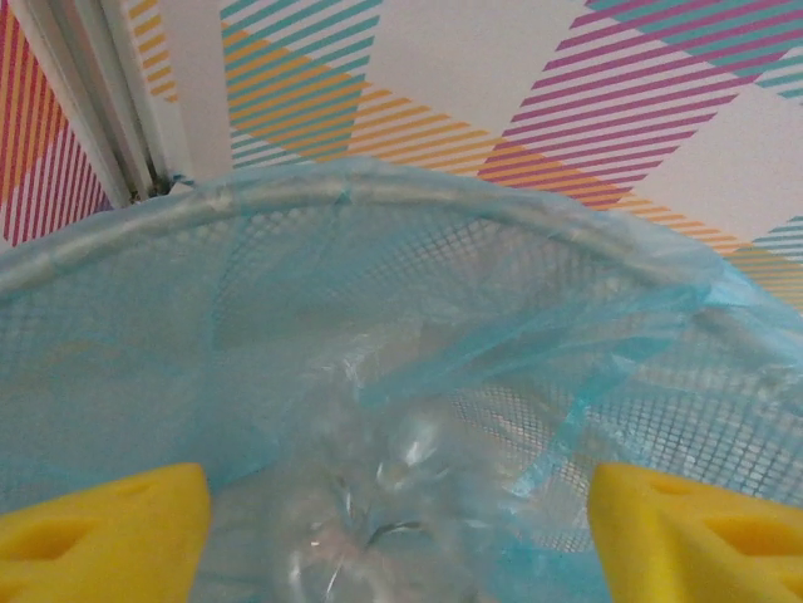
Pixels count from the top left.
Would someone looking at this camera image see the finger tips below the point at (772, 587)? no
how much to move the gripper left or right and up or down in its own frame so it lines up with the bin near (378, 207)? left by 5mm, then up by 39mm
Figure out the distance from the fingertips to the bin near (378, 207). 69mm
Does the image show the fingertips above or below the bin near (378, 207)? below
